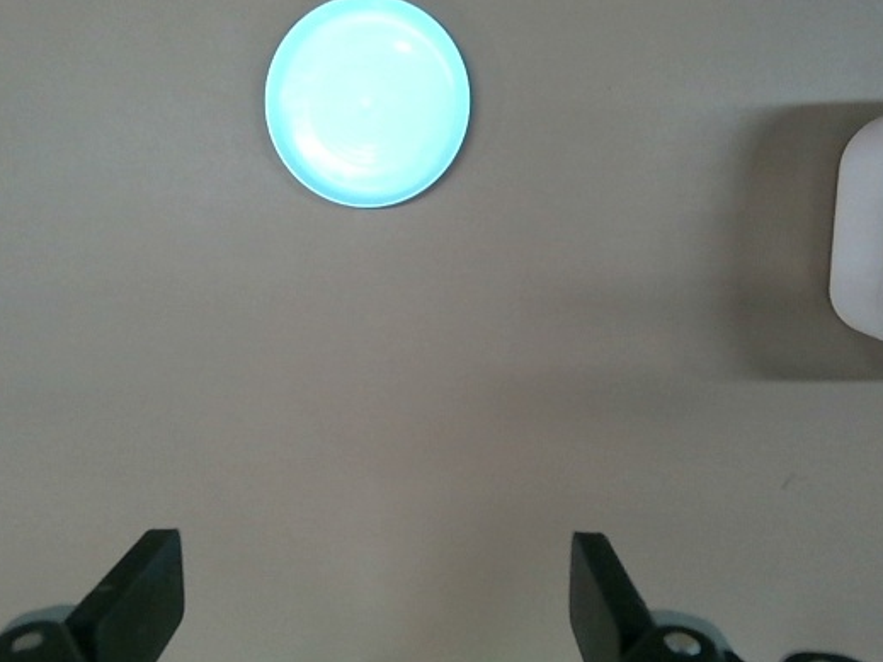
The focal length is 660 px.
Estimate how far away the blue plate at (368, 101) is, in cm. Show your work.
Actual size ≈ 18.5 cm
Edge pixels: (266, 101), (470, 101)
Apparent size = 470 − 266 = 204 px
Depth = focal length × actual size / apparent size = 660 × 18.5 / 204 = 59.9 cm
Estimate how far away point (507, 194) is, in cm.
61.7
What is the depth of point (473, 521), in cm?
67.1
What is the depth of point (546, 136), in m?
0.61
